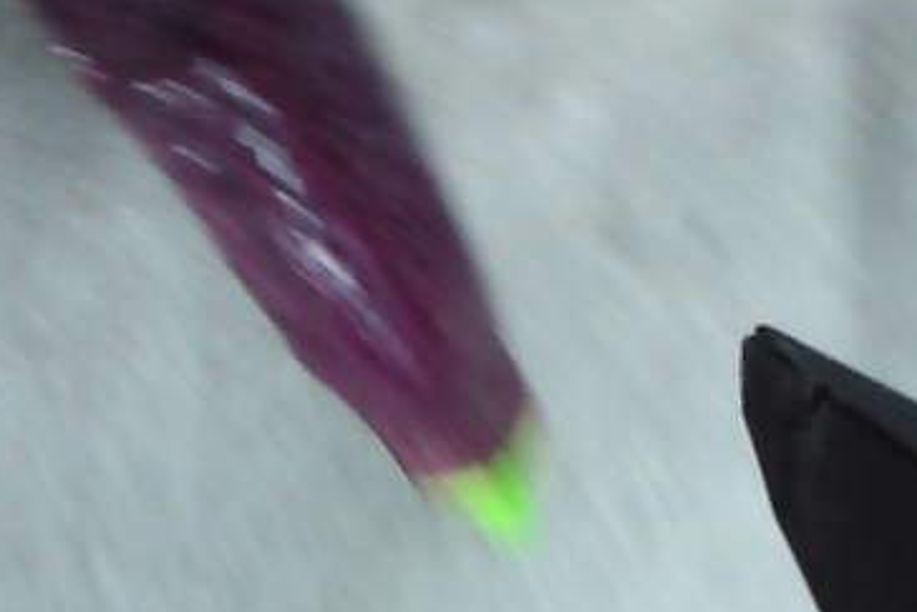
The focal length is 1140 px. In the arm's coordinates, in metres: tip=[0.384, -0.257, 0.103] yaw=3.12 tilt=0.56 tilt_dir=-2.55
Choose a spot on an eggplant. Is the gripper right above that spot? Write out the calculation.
Eggplant: at (258, 127)
Where the gripper would land: (152, 269)
Offset right in the image ≈ 0.007 m
Offset up in the image ≈ 0.027 m
Image right, in the arm's axes = (cos(yaw), sin(yaw)) = (cos(3.12), sin(3.12)) = (-1.000, 0.022)
Image up, in the arm's axes = (-sin(yaw), cos(yaw)) = (-0.022, -1.000)
Move = offset right · image right + offset up · image up = 0.007 · (-1.000, 0.022) + 0.027 · (-0.022, -1.000) = (-0.008, -0.027) m
Target = tip + move = (0.384, -0.257) + (-0.008, -0.027) = (0.376, -0.284) m
Distance to move = √((-0.008)² + (-0.027)²) = 0.028 m
Lined up (within 0.02 m)? 0.028 ≥ 0.02, so no
